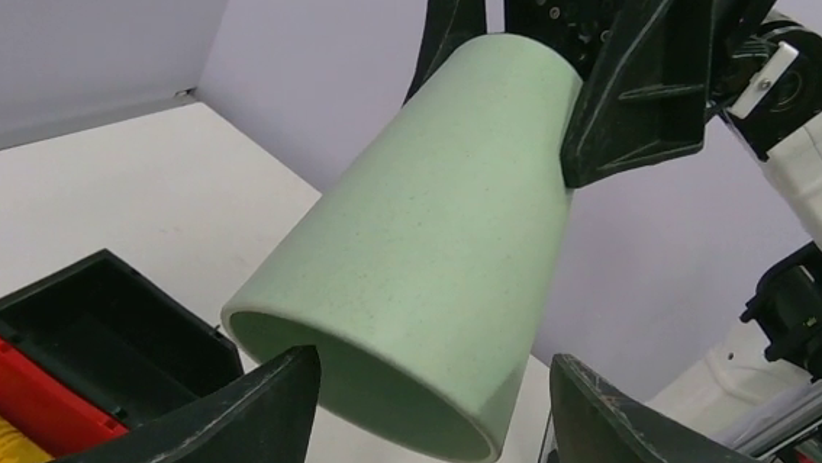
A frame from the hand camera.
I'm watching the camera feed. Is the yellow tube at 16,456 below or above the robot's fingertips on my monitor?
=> below
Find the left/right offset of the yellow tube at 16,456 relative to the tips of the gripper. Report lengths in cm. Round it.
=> 29 cm left
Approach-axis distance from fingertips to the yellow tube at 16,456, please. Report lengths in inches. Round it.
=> 3 in
